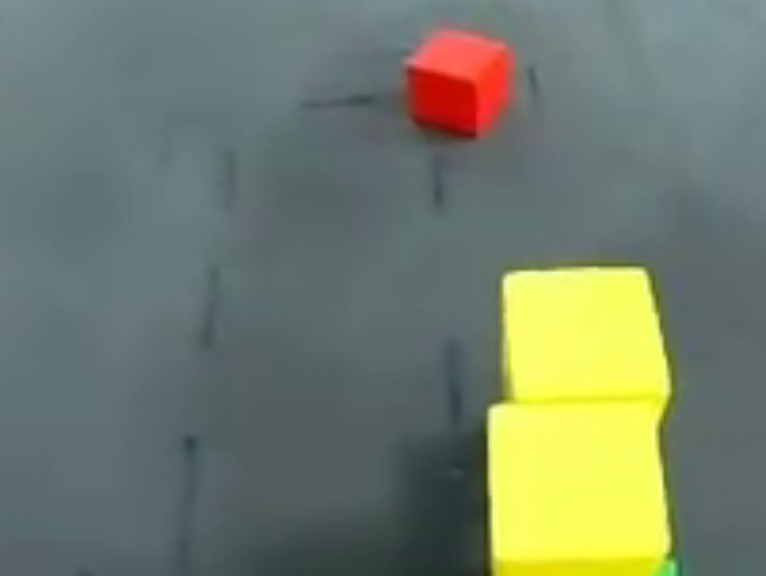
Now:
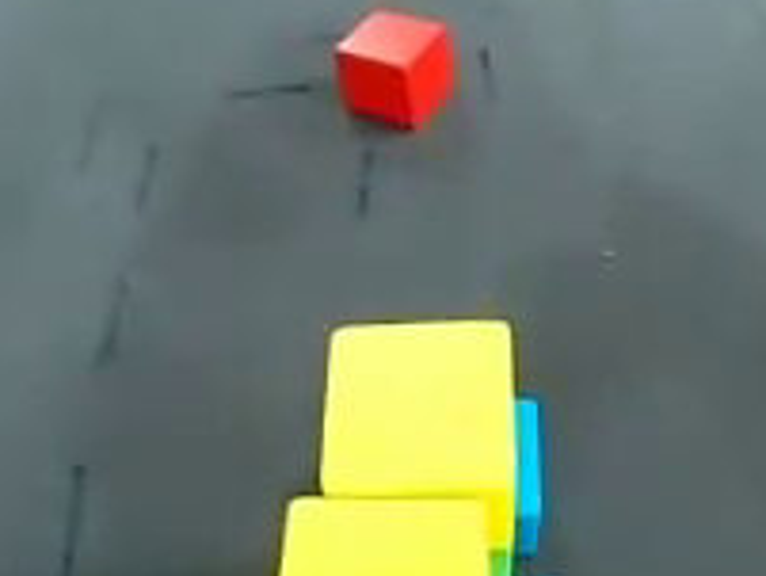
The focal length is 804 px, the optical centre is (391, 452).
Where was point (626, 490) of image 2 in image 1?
[697, 443]
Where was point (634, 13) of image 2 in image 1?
[660, 36]
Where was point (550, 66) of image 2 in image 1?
[592, 83]
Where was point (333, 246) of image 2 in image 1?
[415, 239]
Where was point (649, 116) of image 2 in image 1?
[684, 126]
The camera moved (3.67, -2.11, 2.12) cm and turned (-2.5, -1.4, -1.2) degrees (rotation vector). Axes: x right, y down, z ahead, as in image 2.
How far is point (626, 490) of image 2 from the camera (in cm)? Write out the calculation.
Same point in image 1: (697, 443)
Lens distortion: too large to triangulate
Depth by eye ≈ 21.1 cm
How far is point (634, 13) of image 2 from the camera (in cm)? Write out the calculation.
Same point in image 1: (660, 36)
Lens distortion: too large to triangulate
Depth by eye ≈ 30.1 cm
